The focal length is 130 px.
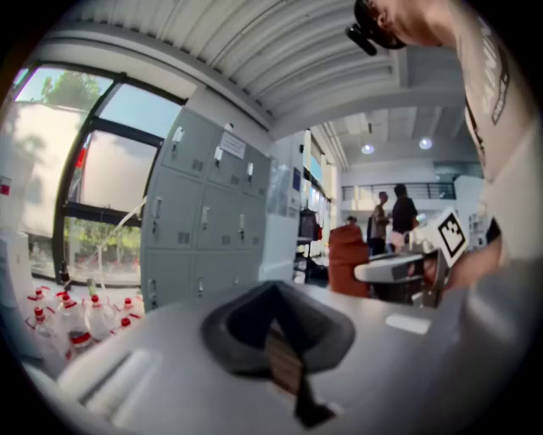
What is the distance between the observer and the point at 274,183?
1402mm

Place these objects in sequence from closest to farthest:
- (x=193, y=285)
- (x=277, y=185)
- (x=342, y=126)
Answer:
(x=193, y=285)
(x=277, y=185)
(x=342, y=126)

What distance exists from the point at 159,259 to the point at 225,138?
933mm

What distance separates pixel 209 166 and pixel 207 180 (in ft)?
0.341

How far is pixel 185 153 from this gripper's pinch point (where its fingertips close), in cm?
88.9

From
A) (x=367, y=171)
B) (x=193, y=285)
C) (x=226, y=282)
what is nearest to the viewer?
(x=193, y=285)

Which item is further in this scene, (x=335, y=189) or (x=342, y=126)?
(x=335, y=189)

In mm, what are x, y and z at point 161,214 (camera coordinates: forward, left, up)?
(570, 604, 15)

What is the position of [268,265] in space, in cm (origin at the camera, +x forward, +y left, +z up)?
(119.8, 3.9, -47.0)

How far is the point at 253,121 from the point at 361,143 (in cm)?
563.2

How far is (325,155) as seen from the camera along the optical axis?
5.506 metres

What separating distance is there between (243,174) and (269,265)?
0.870 meters

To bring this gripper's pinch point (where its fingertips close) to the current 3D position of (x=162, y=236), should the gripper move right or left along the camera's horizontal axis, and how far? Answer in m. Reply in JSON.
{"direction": "left", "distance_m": 0.611}

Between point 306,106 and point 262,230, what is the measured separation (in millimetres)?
1871

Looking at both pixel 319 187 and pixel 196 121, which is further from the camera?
pixel 319 187

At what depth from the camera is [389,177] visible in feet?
15.647

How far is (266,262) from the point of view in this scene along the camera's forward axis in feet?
3.917

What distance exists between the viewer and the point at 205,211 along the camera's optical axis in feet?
2.549

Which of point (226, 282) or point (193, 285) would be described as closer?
point (193, 285)

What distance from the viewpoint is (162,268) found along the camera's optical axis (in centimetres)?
55.8

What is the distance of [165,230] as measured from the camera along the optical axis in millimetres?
585

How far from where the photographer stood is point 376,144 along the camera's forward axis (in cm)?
445.7

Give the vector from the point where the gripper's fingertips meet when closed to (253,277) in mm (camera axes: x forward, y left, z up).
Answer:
(987, 184, -496)

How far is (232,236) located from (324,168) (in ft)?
19.149

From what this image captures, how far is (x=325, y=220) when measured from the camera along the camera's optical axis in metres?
5.223

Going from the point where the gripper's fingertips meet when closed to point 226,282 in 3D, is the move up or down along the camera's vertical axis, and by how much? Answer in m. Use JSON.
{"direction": "down", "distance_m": 0.444}

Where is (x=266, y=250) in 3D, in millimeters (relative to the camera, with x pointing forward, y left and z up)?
(1202, 55, -317)
